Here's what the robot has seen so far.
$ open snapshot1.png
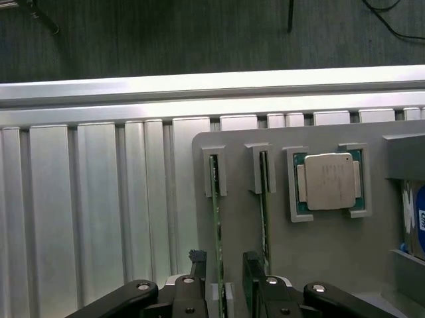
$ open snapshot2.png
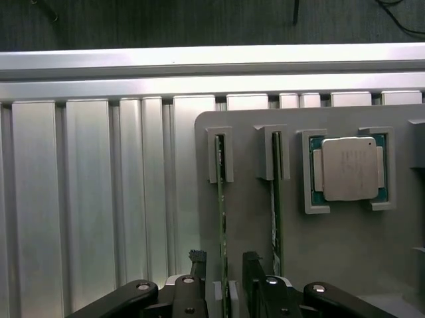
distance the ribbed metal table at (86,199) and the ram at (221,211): About 10.2 centimetres, straight-line.
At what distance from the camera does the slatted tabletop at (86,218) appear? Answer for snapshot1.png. 21.6 centimetres, roughly.
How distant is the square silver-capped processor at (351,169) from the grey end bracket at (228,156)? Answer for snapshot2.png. Somewhere around 8.5 centimetres.
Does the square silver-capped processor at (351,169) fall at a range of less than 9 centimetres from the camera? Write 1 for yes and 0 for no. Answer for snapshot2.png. 0
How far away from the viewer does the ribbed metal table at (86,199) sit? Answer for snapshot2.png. The camera is 19.3 centimetres from the ribbed metal table at (86,199).
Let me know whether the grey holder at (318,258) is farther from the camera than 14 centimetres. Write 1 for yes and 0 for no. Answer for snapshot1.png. 1
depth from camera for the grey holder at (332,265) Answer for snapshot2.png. I'd estimate 19.0 centimetres.
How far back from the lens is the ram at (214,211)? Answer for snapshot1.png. Looks like 19.2 centimetres.
